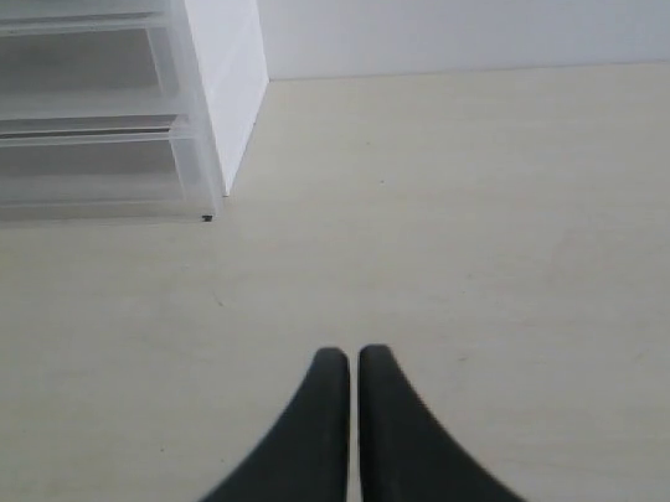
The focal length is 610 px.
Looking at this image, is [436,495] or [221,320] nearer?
[436,495]

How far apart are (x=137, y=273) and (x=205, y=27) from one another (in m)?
0.178

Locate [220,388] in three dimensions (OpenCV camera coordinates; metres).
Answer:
(-0.062, 0.074, 0.337)

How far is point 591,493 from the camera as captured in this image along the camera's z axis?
10.87 inches

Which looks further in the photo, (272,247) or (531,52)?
(531,52)

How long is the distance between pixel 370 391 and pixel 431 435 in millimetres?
16

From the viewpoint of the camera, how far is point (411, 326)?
0.362 m

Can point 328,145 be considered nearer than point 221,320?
No

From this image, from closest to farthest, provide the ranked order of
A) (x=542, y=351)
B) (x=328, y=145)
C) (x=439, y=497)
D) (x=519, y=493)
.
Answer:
1. (x=439, y=497)
2. (x=519, y=493)
3. (x=542, y=351)
4. (x=328, y=145)

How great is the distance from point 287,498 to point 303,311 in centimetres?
30.9

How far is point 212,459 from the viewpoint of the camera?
30.4 centimetres

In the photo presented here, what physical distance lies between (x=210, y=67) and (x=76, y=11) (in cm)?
9.4

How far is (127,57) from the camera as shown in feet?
1.331

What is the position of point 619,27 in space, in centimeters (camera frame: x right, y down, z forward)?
(28.9, -22.7, 60.9)

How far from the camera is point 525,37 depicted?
2.035 ft

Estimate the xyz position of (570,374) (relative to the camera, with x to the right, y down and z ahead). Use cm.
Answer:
(12.6, 6.6, 32.8)

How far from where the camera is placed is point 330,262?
1.357 ft

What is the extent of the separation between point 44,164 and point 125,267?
101mm

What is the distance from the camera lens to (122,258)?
1.421 ft

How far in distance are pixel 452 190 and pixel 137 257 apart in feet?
0.781

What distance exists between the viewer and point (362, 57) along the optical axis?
2.105 ft

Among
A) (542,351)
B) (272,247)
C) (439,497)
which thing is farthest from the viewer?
(272,247)

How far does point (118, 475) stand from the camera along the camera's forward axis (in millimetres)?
301
